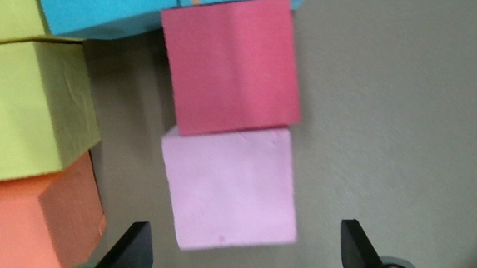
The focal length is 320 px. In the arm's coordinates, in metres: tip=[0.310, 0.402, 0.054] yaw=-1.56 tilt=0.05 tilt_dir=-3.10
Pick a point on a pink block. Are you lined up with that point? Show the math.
Pink block: pixel (228, 185)
Where the gripper would land: (247, 221)
Error right in the picture ≈ -0.009 m
Error up in the picture ≈ 0.021 m
Picture right, in the arm's axes = (cos(yaw), sin(yaw)) = (cos(-1.56), sin(-1.56)) = (0.011, -1.000)
Picture up, in the arm's axes = (-sin(yaw), cos(yaw)) = (1.000, 0.011)
Move = error right × picture right + error up × picture up = -0.009 × (0.011, -1.000) + 0.021 × (1.000, 0.011) = (0.021, 0.009) m
Target = tip + move = (0.310, 0.402) + (0.021, 0.009) = (0.331, 0.411) m
Length of the move = √(0.021² + 0.009²) = 0.023 m
Lined up (within 0.02 m)? 0.023 ≥ 0.02, so no
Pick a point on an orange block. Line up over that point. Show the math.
Orange block: pixel (51, 225)
Where the gripper would land: (247, 221)
Error right in the picture ≈ -0.101 m
Error up in the picture ≈ 0.000 m
Picture right, in the arm's axes = (cos(yaw), sin(yaw)) = (cos(-1.56), sin(-1.56)) = (0.011, -1.000)
Picture up, in the arm's axes = (-sin(yaw), cos(yaw)) = (1.000, 0.011)
Move = error right × picture right + error up × picture up = -0.101 × (0.011, -1.000) + 0.000 × (1.000, 0.011) = (-0.001, 0.101) m
Target = tip + move = (0.310, 0.402) + (-0.001, 0.101) = (0.309, 0.503) m
Length of the move = √((-0.001)² + 0.101²) = 0.101 m
Lined up to begin with (within 0.02 m)? 0.101 ≥ 0.02, so no
